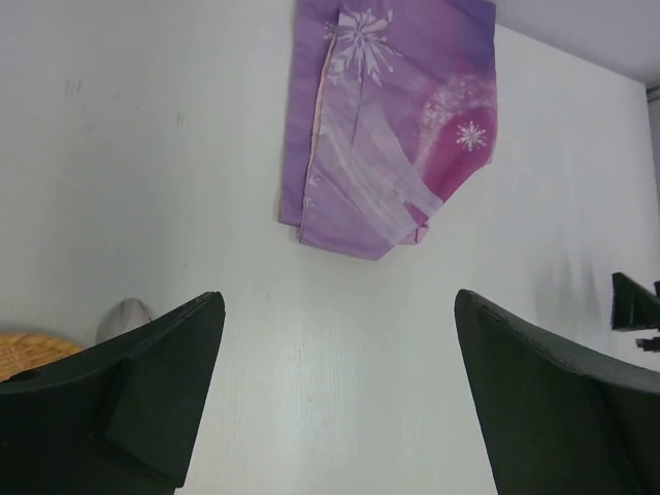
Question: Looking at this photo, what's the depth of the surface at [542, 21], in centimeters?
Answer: 62.6cm

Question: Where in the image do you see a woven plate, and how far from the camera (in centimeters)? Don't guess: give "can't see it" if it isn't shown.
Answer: [31, 356], 31.4cm

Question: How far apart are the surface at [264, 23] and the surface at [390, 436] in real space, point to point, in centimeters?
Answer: 49.0cm

